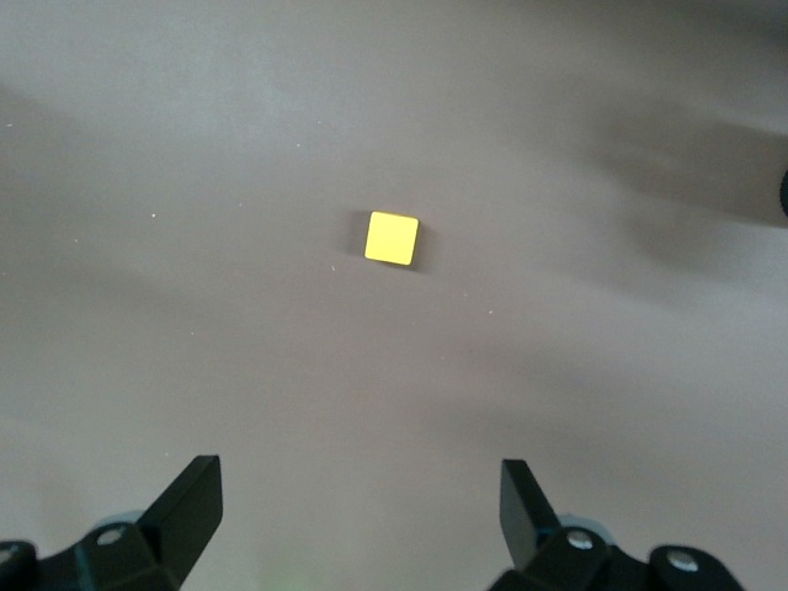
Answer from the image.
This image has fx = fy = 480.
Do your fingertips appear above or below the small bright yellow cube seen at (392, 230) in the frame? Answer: below
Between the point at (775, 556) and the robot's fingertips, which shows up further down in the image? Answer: the point at (775, 556)
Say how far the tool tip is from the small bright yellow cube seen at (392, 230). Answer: approx. 36.3 centimeters
